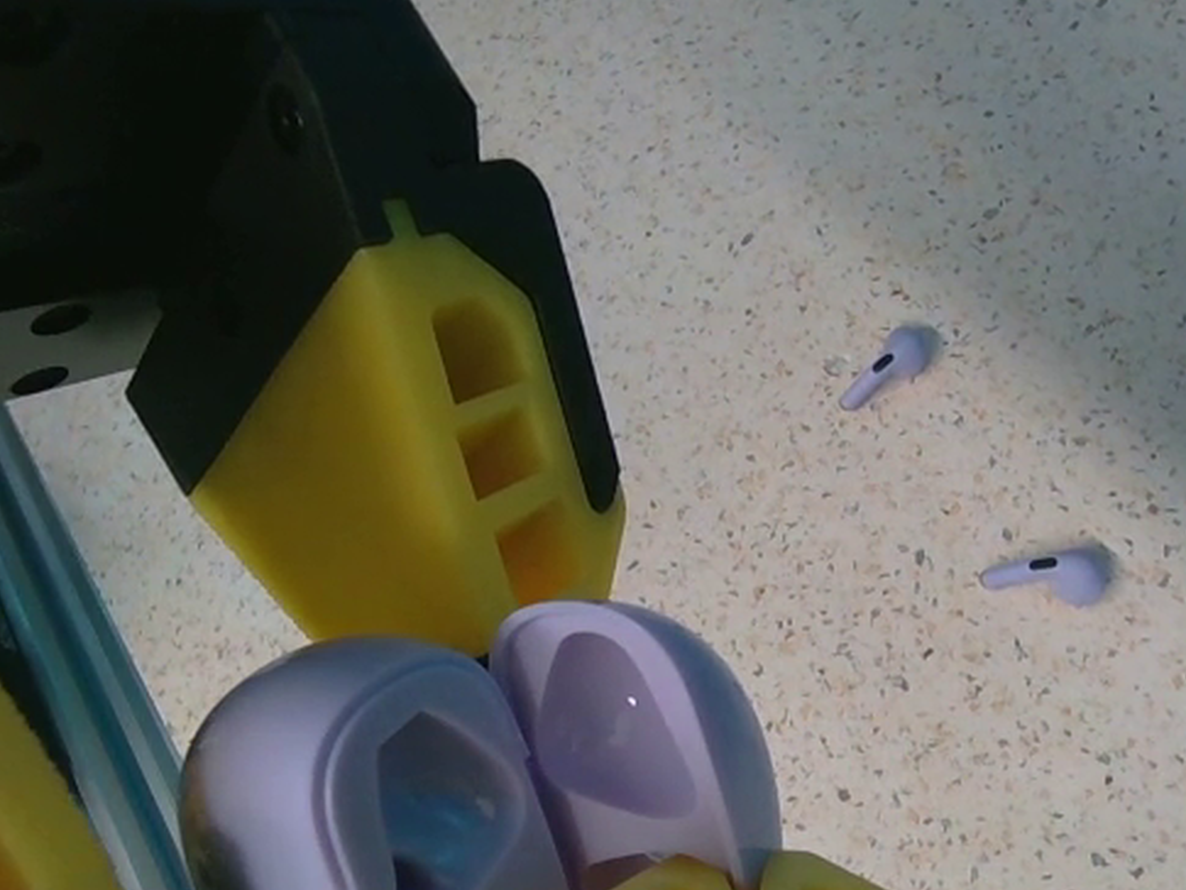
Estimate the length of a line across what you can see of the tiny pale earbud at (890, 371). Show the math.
Real span ~ 2.8 cm
Edges: (869, 400), (925, 328)
Span in the image = sqrt((925 - 869)**2 + (400 - 328)**2) = 91 px
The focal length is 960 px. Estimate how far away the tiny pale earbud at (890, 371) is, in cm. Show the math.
Depth = focal length * real span / span in the image = 960 * 2.8 / 91 = 29.5 cm
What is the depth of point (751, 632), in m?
0.30
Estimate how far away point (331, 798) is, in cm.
7.2
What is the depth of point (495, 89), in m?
0.41
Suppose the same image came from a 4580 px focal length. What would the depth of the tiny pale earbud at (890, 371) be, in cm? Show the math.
Depth = focal length * real span / span in the image = 4580 * 2.8 / 91 = 140.9 cm
